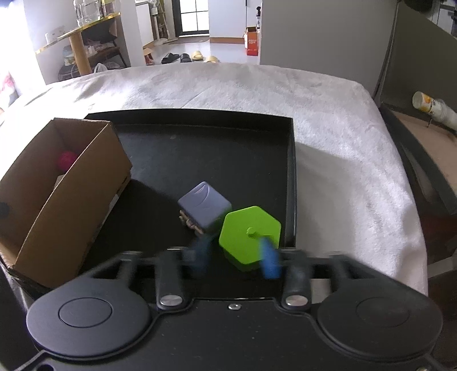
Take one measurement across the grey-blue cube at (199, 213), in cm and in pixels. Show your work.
Real size ≈ 4.8 cm
Endpoints: (189, 226), (218, 192)
Apparent size = √((218 - 189)² + (226 - 192)²) = 45 px
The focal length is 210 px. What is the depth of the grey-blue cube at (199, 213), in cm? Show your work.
Distance from the camera = focal length · real size / apparent size = 210 · 4.8 / 45 = 22.4 cm
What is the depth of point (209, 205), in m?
0.22
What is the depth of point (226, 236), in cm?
15.8
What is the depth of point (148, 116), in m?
0.36
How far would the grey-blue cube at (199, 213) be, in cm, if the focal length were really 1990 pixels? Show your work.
Distance from the camera = focal length · real size / apparent size = 1990 · 4.8 / 45 = 212.3 cm
